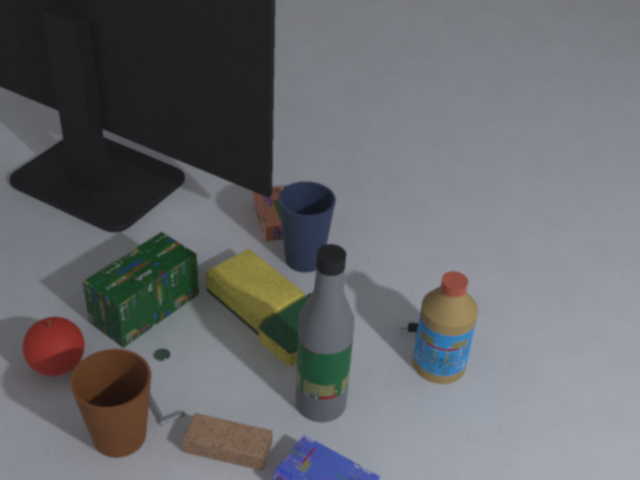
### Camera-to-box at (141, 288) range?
111.2 cm

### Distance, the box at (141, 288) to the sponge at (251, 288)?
14.2 cm

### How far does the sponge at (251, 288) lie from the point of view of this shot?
117.6 cm

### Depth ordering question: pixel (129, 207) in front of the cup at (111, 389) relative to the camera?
no

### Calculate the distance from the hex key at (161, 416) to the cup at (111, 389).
6.6 cm

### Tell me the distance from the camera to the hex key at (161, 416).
105.0 cm

